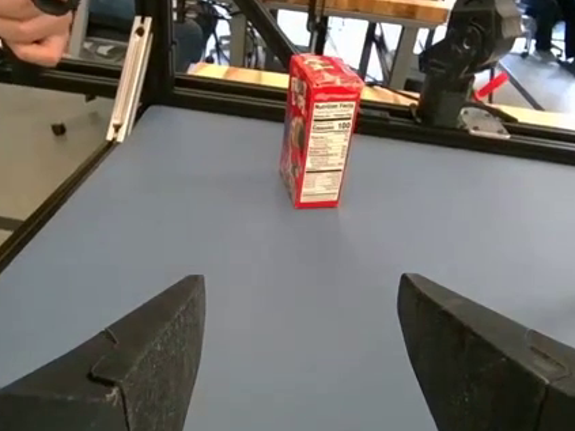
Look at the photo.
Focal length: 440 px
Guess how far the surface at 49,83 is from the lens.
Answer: Approx. 58.3 centimeters.
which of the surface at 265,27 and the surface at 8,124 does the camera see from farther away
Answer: The surface at 8,124.
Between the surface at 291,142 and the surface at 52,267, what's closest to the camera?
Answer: The surface at 52,267.
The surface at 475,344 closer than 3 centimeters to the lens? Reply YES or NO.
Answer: NO.
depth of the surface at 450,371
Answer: Approx. 8.5 centimeters.
